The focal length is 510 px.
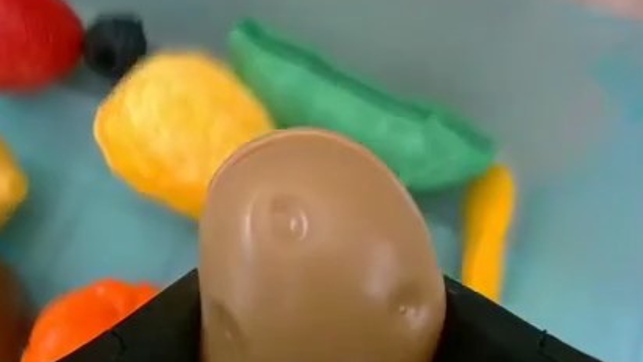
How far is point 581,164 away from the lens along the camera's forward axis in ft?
0.68

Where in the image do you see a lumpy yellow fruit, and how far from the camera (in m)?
(177,120), 0.133 m

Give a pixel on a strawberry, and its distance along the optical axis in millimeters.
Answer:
(5,24), 153 millimeters

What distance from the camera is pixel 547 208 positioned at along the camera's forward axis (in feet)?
0.65

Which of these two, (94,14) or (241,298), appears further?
(94,14)

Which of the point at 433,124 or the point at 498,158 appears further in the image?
the point at 498,158

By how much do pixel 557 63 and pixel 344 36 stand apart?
8.8cm

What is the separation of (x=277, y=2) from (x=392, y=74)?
5.8 centimetres

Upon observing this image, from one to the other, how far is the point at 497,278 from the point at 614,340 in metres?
0.04

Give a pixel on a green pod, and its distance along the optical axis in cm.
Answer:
(364, 113), 16.6 cm

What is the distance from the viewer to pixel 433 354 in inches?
3.38

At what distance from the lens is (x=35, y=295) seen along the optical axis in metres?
0.16

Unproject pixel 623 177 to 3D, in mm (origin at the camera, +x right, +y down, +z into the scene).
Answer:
(114, -1, 206)

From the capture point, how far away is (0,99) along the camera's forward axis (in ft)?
0.60

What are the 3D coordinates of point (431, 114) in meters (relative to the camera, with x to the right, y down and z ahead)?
(0.035, -0.021, 0.168)

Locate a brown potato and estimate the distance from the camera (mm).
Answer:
[317,292], 73 mm

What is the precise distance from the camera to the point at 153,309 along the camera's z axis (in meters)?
0.08

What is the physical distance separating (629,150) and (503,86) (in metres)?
0.05

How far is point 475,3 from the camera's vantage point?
22.7 cm

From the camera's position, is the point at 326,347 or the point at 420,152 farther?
the point at 420,152

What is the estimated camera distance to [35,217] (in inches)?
6.69
